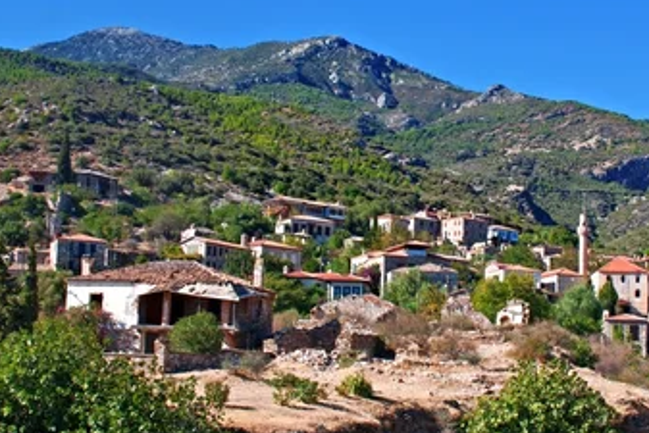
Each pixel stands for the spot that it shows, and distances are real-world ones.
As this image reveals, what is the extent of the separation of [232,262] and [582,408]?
121ft

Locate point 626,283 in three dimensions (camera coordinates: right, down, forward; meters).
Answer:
(16.50, 3.68, 60.59)

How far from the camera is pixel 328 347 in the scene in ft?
106

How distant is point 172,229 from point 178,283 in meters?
36.2

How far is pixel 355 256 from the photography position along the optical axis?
6626cm

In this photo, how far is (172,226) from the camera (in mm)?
69239

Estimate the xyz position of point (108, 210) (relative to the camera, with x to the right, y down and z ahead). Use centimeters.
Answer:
(-1376, -36, 7333)

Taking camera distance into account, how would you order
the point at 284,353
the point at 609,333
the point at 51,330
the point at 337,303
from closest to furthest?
the point at 51,330, the point at 284,353, the point at 337,303, the point at 609,333

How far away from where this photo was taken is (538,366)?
26.0 metres

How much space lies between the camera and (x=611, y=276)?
61.4 meters

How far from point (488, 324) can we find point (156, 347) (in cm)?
1394

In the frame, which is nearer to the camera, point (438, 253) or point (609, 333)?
point (609, 333)

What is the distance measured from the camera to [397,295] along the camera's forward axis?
51630 mm

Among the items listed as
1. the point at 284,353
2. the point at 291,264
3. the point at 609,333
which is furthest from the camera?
the point at 291,264

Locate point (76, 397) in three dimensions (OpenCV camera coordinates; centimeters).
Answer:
(-324, 237, 1500)

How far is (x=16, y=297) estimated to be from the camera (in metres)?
35.0

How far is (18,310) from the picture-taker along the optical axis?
33.8 meters

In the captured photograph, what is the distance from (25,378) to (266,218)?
204 ft

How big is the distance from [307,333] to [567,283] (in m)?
33.0

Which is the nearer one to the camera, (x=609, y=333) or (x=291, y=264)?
(x=609, y=333)

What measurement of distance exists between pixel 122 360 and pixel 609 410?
11142 millimetres

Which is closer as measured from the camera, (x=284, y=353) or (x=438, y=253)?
(x=284, y=353)

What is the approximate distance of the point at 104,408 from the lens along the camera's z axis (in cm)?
1468
